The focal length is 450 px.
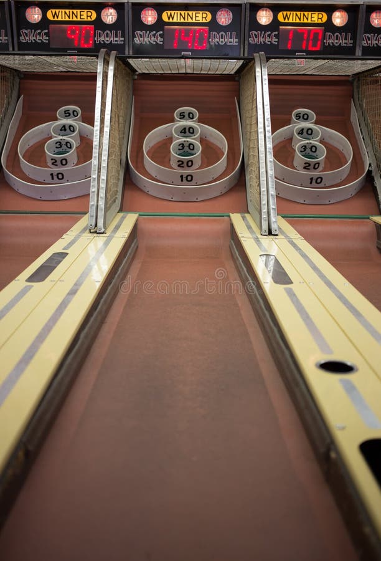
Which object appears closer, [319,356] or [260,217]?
[319,356]

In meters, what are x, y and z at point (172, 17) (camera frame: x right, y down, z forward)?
(-0.16, -2.36, 4.08)

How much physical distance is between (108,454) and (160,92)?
149 inches

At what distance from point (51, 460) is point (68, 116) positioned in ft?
11.6

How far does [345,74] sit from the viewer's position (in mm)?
4016

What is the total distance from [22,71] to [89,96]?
0.66 metres

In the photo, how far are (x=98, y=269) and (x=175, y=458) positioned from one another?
1241 mm

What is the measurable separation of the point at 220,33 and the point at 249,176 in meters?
1.53

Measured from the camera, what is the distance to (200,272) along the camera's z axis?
9.17 ft

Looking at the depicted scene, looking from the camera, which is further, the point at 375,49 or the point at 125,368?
the point at 375,49

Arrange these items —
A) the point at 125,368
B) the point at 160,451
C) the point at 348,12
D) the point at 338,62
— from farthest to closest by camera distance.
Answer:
the point at 348,12, the point at 338,62, the point at 125,368, the point at 160,451

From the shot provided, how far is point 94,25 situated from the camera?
414 cm

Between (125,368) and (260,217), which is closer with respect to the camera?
(125,368)

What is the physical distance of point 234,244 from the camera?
10.2 feet

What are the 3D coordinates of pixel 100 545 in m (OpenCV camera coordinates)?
(-0.20, 0.59, 1.02)

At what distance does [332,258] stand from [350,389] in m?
1.88

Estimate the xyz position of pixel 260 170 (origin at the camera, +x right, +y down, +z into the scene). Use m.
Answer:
(0.46, -0.72, 2.99)

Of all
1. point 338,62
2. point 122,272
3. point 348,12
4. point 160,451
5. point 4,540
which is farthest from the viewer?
point 348,12

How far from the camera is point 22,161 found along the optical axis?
3717mm

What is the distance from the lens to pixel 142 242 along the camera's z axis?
10.6 feet

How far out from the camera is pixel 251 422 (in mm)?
1438

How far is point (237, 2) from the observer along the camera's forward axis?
4.06m

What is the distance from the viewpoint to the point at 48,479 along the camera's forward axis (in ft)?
3.94
